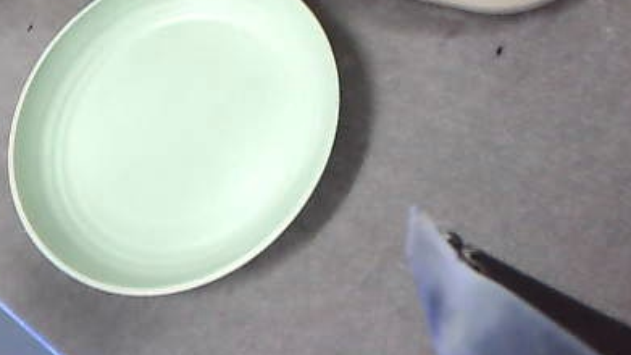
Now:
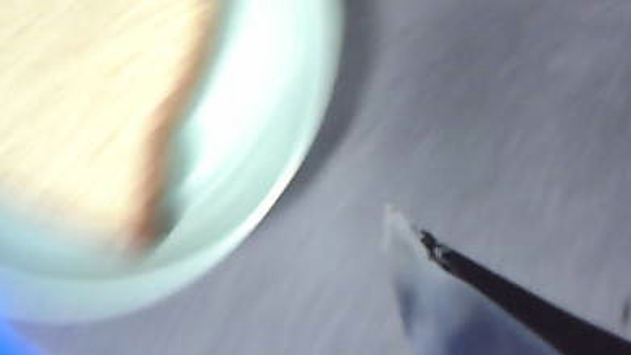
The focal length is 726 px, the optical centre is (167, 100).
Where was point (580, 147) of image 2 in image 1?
[578, 272]
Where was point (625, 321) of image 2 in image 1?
out of view
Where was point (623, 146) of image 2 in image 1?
[610, 273]
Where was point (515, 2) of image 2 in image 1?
[529, 169]
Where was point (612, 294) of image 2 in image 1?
out of view
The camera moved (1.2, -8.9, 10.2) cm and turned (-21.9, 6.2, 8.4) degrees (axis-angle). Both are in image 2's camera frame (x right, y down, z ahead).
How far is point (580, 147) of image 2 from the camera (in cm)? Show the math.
Same point in image 1: (578, 272)
Lens distortion: small
With the camera's turn undone = (578, 272) rotated by (21.9, -6.2, -8.4) degrees = (479, -64)
Disparity in y = -64 - 147 = -211 px
Pixels from centre = -64 - 100 = -164 px
Depth = (focal length * move down - pixels from centre * move ahead) / disparity = (726 * (-8.9) - (-164) * 10.2) / (-211) = (-6461.4 - (-1672.8)) / (-211) = -4788.6 / (-211) = 22.7 cm
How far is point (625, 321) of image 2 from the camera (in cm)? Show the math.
Same point in image 1: out of view, so can't triangulate
Depth by eye: about 22.4 cm
